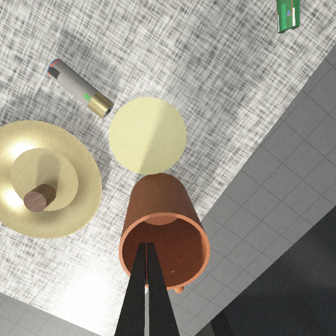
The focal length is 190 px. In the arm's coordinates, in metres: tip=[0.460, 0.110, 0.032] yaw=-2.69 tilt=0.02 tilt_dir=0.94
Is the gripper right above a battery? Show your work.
Battery: pixel (80, 87)
Spot straight below the gripper: (147, 199)
Error right in the image ~ -0.068 m
Error up in the image ~ 0.132 m
Image right, in the arm's axes = (cos(yaw), sin(yaw)) = (cos(-2.69), sin(-2.69)) = (-0.900, -0.436)
Image up, in the arm's axes = (-sin(yaw), cos(yaw)) = (0.436, -0.900)
Move = error right * image right + error up * image up = -0.068 * (-0.900, -0.436) + 0.132 * (0.436, -0.900) = (0.119, -0.089) m
Target = tip + move = (0.460, 0.110) + (0.119, -0.089) = (0.579, 0.021) m
Length of the move = sqrt(0.119**2 + (-0.089)**2) = 0.149 m
Lined up (within 0.02 m)? 0.149 >= 0.02, so no
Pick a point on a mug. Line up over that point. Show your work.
Mug: pixel (165, 232)
Spot straight below the gripper: (147, 199)
Error right in the image ~ 0.022 m
Error up in the image ~ -0.036 m
Image right, in the arm's axes = (cos(yaw), sin(yaw)) = (cos(-2.69), sin(-2.69)) = (-0.900, -0.436)
Image up, in the arm's axes = (-sin(yaw), cos(yaw)) = (0.436, -0.900)
Move = error right * image right + error up * image up = 0.022 * (-0.900, -0.436) + (-0.036) * (0.436, -0.900) = (-0.035, 0.023) m
Target = tip + move = (0.460, 0.110) + (-0.035, 0.023) = (0.425, 0.133) m
Length of the move = sqrt((-0.035)**2 + 0.023**2) = 0.042 m
Lined up before moving (within 0.02 m)? 0.042 >= 0.02, so no
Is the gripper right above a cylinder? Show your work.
Cylinder: pixel (39, 198)
Spot straight below the gripper: (147, 199)
Error right in the image ~ -0.123 m
Error up in the image ~ 0.013 m
Image right, in the arm's axes = (cos(yaw), sin(yaw)) = (cos(-2.69), sin(-2.69)) = (-0.900, -0.436)
Image up, in the arm's axes = (-sin(yaw), cos(yaw)) = (0.436, -0.900)
Move = error right * image right + error up * image up = -0.123 * (-0.900, -0.436) + 0.013 * (0.436, -0.900) = (0.116, 0.042) m
Target = tip + move = (0.460, 0.110) + (0.116, 0.042) = (0.576, 0.152) m
Length of the move = sqrt(0.116**2 + 0.042**2) = 0.123 m
Lined up (within 0.02 m)? 0.123 >= 0.02, so no
